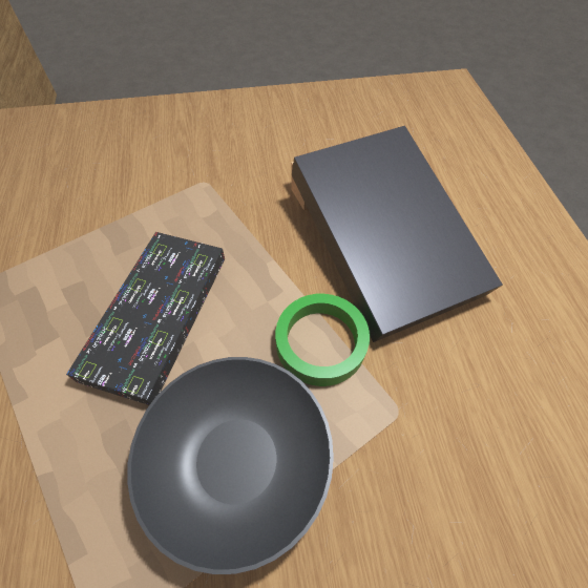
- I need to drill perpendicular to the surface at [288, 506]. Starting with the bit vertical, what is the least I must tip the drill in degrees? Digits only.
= 41
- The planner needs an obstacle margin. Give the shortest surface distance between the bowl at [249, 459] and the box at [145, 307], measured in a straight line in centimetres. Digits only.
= 2.3
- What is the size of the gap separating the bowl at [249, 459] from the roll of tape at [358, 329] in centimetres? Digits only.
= 2.0
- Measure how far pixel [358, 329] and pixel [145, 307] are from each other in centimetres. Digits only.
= 23.6
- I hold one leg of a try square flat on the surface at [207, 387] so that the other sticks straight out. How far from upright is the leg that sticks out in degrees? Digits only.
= 47
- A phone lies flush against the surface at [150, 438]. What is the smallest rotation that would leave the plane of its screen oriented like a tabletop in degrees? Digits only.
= 55
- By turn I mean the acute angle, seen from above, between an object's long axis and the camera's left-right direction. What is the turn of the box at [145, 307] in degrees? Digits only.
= 73
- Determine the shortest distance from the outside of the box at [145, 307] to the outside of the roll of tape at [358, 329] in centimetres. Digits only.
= 9.6
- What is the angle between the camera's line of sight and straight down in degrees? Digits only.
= 32
